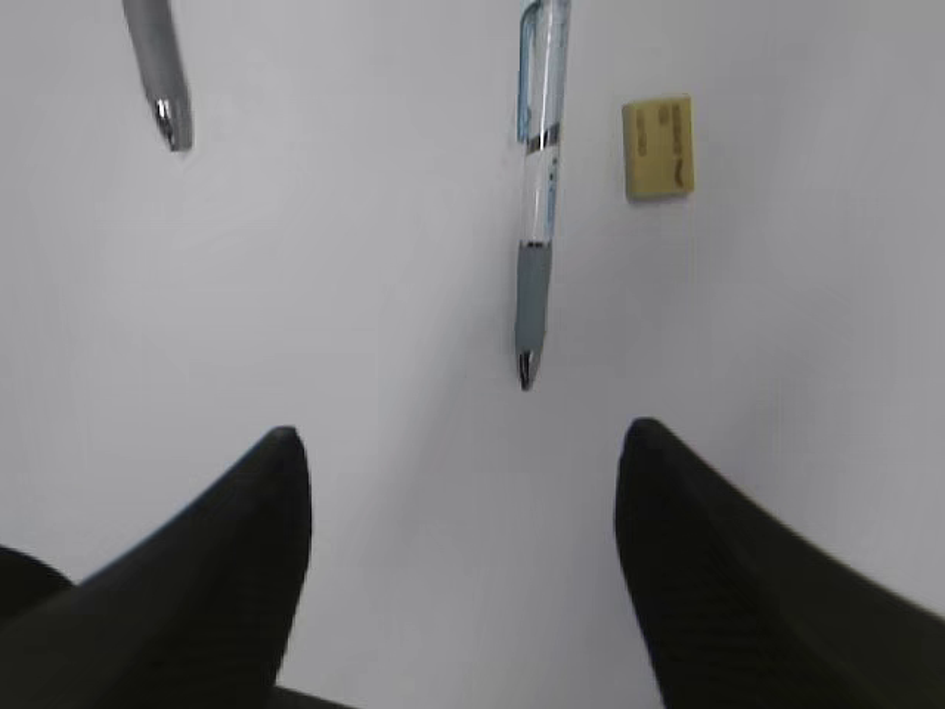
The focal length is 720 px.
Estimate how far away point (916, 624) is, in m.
0.067
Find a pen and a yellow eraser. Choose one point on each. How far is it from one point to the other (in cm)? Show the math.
Pen: at (155, 33), depth ~ 22.8 cm
Yellow eraser: at (657, 126), depth ~ 24.3 cm
Gap in the image plane ~ 16.3 cm
Depth gap = 24.3 - 22.8 = 1.5 cm
Distance = sqrt(gap in the image plane**2 + depth gap**2) = sqrt(16.3**2 + 1.5**2) = 16.4 cm
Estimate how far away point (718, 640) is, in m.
0.081
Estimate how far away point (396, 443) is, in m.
0.275
